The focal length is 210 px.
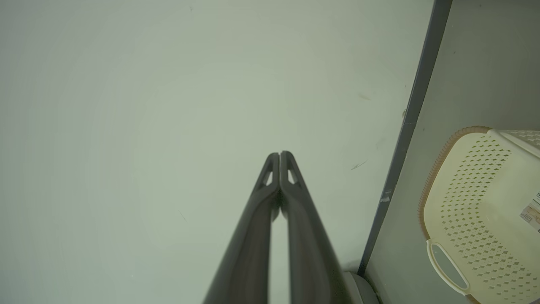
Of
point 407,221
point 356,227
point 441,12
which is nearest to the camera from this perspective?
point 441,12

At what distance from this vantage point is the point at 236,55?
0.465 metres

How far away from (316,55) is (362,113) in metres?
0.225

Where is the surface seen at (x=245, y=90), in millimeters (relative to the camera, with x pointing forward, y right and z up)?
(517, -62, 151)

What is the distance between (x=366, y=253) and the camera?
109.7cm

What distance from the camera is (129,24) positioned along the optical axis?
0.401m

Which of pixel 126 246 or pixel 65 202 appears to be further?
pixel 126 246

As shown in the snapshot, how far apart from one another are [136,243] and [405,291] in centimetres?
108.0

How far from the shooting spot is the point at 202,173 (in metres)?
0.653

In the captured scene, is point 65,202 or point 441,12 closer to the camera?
point 441,12

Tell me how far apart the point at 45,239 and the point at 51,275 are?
281mm

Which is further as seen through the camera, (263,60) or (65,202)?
(65,202)

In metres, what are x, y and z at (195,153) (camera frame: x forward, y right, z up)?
(0.606, -0.217, -0.004)

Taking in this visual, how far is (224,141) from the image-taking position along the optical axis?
1.957 feet

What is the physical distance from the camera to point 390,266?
2.980 feet

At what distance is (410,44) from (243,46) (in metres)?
0.406

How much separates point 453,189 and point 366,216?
1.727ft

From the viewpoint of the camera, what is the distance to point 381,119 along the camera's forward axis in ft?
2.022

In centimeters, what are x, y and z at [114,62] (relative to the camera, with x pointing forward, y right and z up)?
(43.8, -33.8, 19.5)

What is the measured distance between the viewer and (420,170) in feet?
2.124

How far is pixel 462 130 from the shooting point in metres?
0.331

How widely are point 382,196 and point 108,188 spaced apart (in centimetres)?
97.7

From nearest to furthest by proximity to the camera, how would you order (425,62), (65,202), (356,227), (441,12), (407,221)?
(441,12), (425,62), (65,202), (407,221), (356,227)
